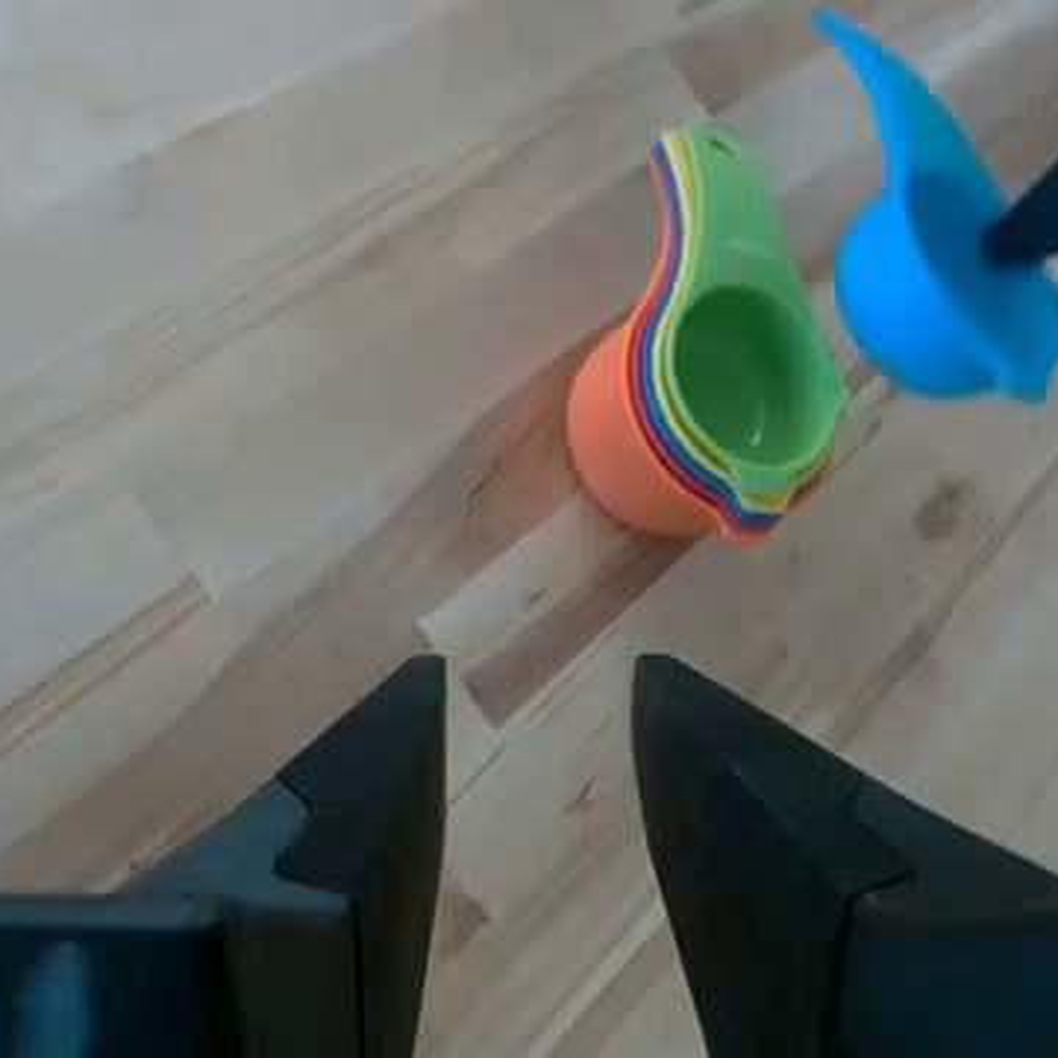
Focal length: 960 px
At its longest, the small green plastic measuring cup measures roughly 0.101 m.
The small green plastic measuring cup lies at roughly 0.327 m from the camera.
